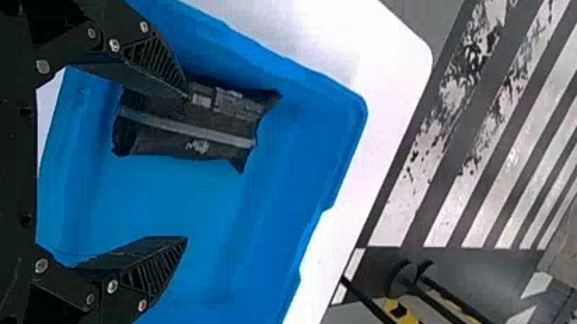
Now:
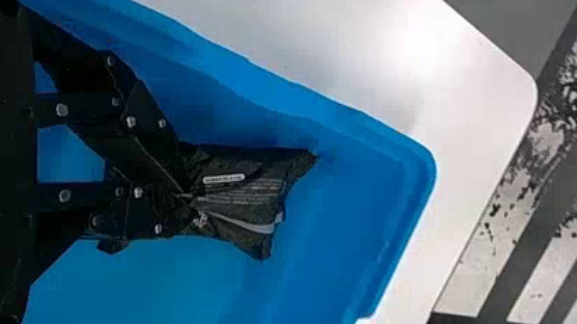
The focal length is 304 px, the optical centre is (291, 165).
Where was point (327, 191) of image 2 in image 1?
[296, 131]
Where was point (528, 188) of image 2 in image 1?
[439, 136]
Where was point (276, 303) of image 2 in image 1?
[264, 215]
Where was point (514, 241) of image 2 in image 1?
[429, 181]
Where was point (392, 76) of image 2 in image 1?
[337, 48]
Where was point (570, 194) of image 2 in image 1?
[469, 139]
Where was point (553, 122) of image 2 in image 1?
[458, 79]
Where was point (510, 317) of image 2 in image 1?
[426, 243]
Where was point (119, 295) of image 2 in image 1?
[156, 214]
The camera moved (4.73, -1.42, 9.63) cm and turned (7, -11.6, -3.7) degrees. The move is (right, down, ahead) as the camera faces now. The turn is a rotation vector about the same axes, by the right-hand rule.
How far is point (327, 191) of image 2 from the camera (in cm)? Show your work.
Match in image 1: (296, 131)
Lens distortion: small
With the camera's turn undone = (296, 131) rotated by (-7, 11.6, 3.7) degrees = (359, 170)
Shift in x = 359 - 327 = 32 px
Pixels from centre = 359 - 291 = 68 px
Depth = (focal length × move right - pixels from centre × move ahead) / shift = (304 × 4.73 - 68 × 9.63) / 32 = (1437.92 - 654.84) / 32 = 783.08 / 32 = 24.5 cm
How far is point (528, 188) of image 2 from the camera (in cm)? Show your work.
Match in image 1: (439, 136)
Lens distortion: small
With the camera's turn undone = (439, 136) rotated by (-7, 11.6, 3.7) degrees = (525, 185)
Shift in x = 525 - 528 = -3 px, too small to triangulate
Estimated depth ≈ 162.9 cm
